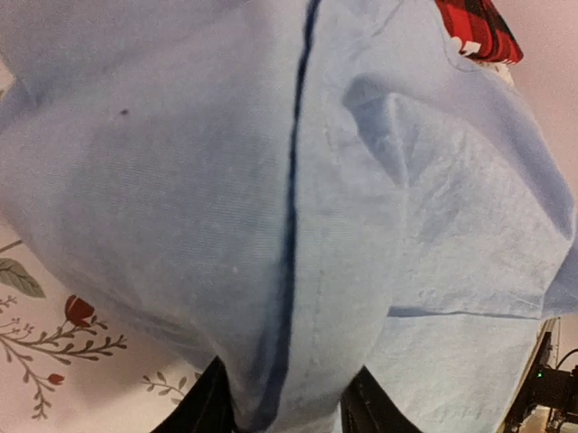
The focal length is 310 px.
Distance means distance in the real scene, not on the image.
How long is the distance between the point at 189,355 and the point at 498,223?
0.766 ft

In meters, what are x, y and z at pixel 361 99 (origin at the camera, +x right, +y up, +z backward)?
(0.044, 0.066, -0.168)

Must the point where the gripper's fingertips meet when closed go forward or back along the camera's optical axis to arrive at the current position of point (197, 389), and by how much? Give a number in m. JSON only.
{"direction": "back", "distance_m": 0.024}

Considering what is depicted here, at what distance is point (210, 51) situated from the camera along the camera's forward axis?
111 millimetres

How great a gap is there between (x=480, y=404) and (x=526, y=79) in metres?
0.457

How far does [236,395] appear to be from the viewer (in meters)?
0.084

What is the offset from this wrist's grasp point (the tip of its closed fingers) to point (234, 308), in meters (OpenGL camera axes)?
(-0.017, 0.021, 0.000)

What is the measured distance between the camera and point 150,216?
0.310ft

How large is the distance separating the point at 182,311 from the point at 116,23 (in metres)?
0.118

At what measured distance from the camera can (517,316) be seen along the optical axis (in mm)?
216

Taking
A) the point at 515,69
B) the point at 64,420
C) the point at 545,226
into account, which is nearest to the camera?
the point at 64,420

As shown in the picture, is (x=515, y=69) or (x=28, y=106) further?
(x=515, y=69)

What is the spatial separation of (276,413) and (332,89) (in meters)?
0.149

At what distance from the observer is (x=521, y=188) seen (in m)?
0.225

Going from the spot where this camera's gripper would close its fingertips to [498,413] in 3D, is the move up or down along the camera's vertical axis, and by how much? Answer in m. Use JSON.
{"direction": "down", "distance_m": 0.150}

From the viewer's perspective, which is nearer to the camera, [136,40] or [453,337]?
[136,40]

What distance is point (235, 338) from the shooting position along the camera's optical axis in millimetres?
91

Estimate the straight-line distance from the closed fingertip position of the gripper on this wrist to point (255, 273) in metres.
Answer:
0.034

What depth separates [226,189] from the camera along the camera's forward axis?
4.07 inches

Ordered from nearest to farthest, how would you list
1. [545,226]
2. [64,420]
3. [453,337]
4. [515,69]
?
[64,420]
[453,337]
[545,226]
[515,69]

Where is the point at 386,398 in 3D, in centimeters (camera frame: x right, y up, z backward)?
(2.5, -4.7, -6.5)

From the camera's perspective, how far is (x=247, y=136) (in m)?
0.111

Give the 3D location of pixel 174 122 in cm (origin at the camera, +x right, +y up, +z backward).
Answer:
(-3.9, 3.2, -10.1)

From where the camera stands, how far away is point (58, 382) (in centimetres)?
8.1

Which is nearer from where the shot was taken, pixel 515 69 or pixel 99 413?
pixel 99 413

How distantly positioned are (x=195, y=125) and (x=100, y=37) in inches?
2.36

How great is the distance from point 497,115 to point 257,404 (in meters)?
0.290
